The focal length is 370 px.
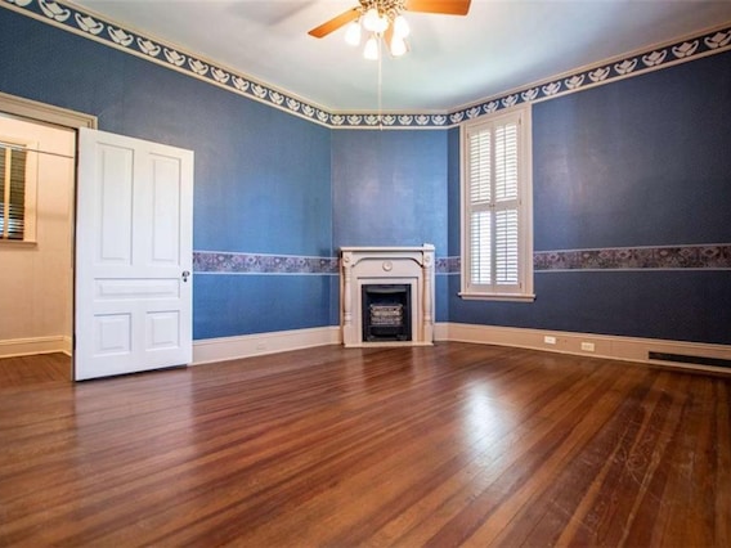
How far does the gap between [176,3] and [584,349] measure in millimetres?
5087

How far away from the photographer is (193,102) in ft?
12.7

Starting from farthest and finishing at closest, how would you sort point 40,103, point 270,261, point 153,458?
point 270,261 > point 40,103 > point 153,458

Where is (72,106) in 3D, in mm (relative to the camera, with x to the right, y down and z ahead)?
(-2447, -1409, 3203)

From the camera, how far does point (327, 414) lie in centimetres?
228

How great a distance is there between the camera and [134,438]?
201 cm

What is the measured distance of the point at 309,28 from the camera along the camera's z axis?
343cm

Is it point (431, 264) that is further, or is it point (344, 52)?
point (431, 264)

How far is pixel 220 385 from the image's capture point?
3.03 metres

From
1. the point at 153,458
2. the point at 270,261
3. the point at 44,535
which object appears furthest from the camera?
the point at 270,261

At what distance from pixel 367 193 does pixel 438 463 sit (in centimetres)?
392

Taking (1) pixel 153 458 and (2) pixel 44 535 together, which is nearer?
(2) pixel 44 535

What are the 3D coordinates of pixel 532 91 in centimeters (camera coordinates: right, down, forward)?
(202, -219, 433)

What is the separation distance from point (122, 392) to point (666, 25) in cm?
556

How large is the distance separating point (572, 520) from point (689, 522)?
40 centimetres

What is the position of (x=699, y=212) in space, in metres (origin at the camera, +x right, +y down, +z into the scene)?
(3.14, -0.57, 3.30)

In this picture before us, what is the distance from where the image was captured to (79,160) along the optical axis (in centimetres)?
317

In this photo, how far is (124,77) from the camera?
11.3ft

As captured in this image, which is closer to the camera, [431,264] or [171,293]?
[171,293]

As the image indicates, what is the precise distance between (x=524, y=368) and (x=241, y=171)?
364cm

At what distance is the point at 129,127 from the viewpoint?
11.5 ft

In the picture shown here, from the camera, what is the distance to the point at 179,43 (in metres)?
3.71

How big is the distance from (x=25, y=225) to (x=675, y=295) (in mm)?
7050
